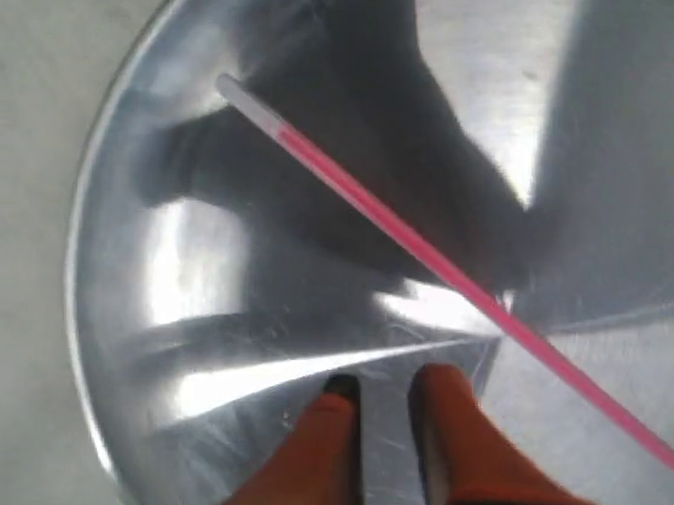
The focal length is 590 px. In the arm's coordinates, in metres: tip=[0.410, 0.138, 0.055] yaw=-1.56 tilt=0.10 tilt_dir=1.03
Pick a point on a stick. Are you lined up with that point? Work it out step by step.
Stick: at (447, 266)
Spot straight below the gripper: (406, 302)
Offset right in the image ≈ 0.012 m
Offset up in the image ≈ 0.012 m
Image right, in the arm's axes = (cos(yaw), sin(yaw)) = (cos(-1.56), sin(-1.56)) = (0.011, -1.000)
Image up, in the arm's axes = (-sin(yaw), cos(yaw)) = (1.000, 0.011)
Move = offset right * image right + offset up * image up = 0.012 * (0.011, -1.000) + 0.012 * (1.000, 0.011) = (0.012, -0.012) m
Goal = tip + move = (0.410, 0.138) + (0.012, -0.012) = (0.422, 0.126) m
Distance to move = sqrt(0.012^2 + (-0.012)^2) = 0.017 m
Lined up (within 0.02 m)? 0.017 < 0.02, so yes
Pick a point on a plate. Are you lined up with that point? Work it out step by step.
Plate: at (134, 284)
Spot straight below the gripper: (406, 302)
Offset right in the image ≈ -0.084 m
Offset up in the image ≈ 0.004 m
Image right, in the arm's axes = (cos(yaw), sin(yaw)) = (cos(-1.56), sin(-1.56)) = (0.011, -1.000)
Image up, in the arm's axes = (-sin(yaw), cos(yaw)) = (1.000, 0.011)
Move = offset right * image right + offset up * image up = -0.084 * (0.011, -1.000) + 0.004 * (1.000, 0.011) = (0.003, 0.084) m
Goal = tip + move = (0.410, 0.138) + (0.003, 0.084) = (0.413, 0.222) m
Distance to move = sqrt(0.003^2 + 0.084^2) = 0.084 m
Lined up (within 0.02 m)? 0.084 >= 0.02, so no
